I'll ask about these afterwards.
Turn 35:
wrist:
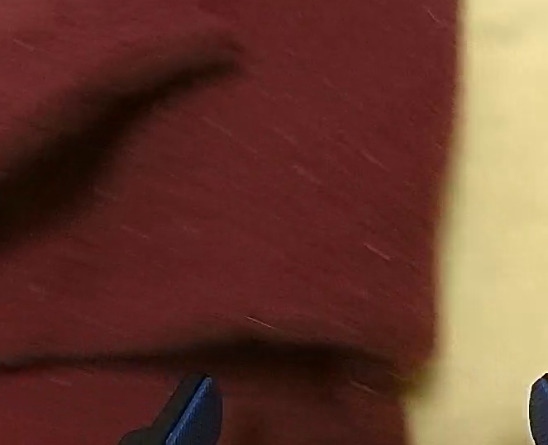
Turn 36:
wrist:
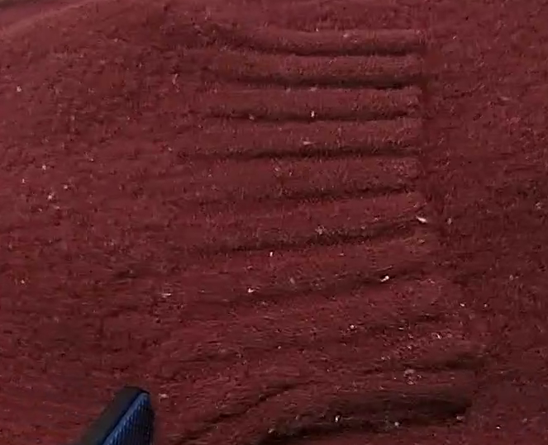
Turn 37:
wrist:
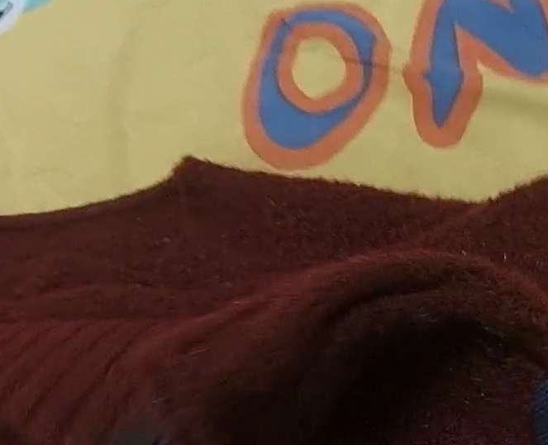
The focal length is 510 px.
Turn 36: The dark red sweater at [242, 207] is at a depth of 120 mm.
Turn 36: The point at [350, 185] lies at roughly 118 mm from the camera.
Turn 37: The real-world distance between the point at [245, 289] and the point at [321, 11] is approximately 171 mm.
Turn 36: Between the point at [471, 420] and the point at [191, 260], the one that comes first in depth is the point at [471, 420].
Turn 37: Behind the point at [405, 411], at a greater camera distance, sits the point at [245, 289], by 59 mm.
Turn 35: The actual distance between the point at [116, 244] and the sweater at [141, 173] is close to 24 mm.
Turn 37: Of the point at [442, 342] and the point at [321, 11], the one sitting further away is the point at [321, 11].
